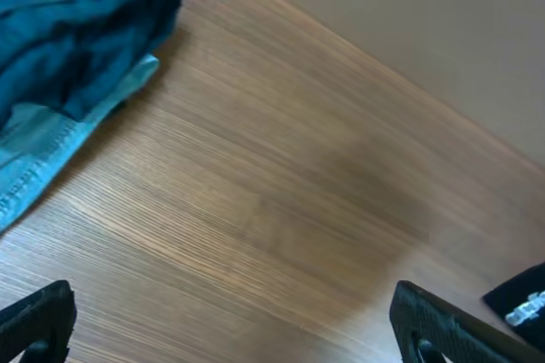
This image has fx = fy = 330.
sideways alignment to the dark blue garment at pixel <7, 51> - 15 cm to the left
fingers to the dark blue garment at pixel <7, 51> forward along the tool axis - 16 cm
